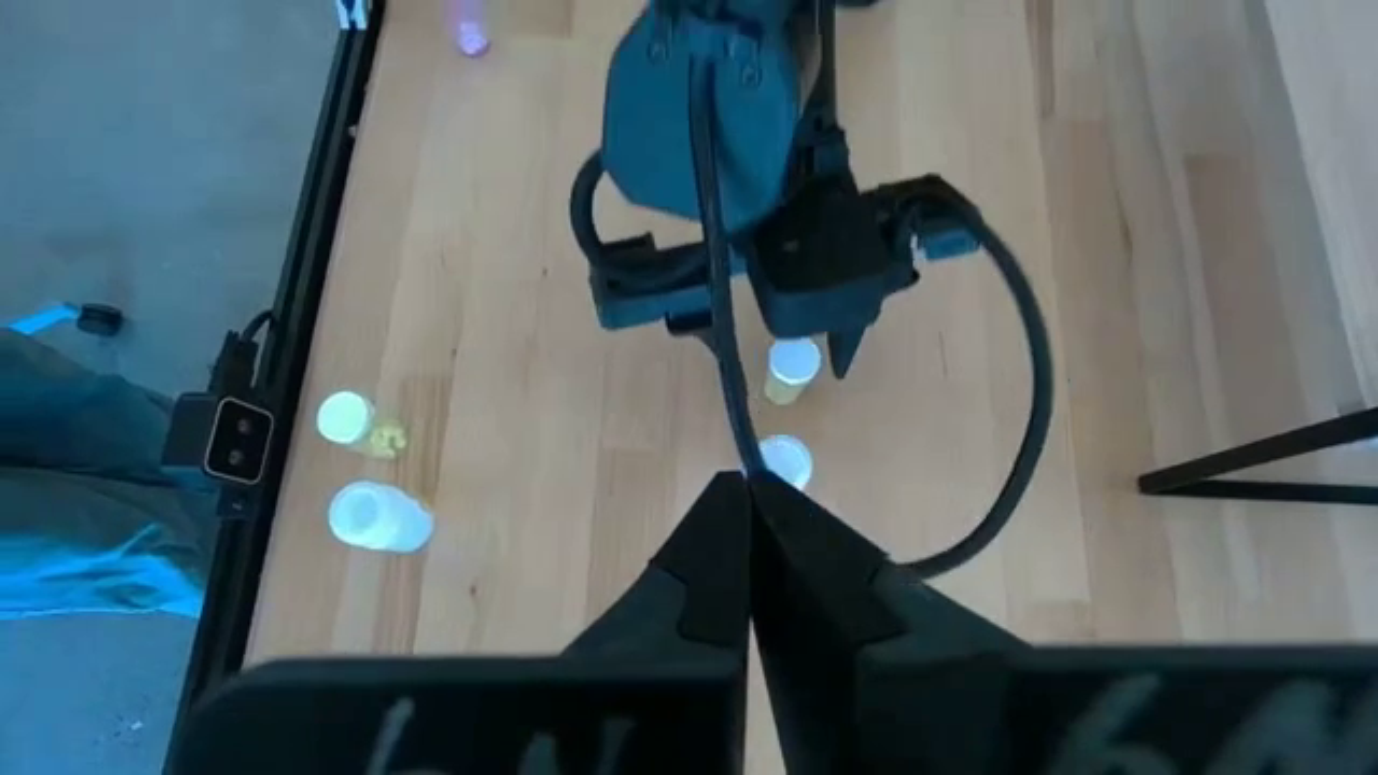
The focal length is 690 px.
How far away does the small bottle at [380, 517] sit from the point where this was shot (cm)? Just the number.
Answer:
34.9
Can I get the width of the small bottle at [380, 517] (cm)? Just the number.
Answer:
3.5
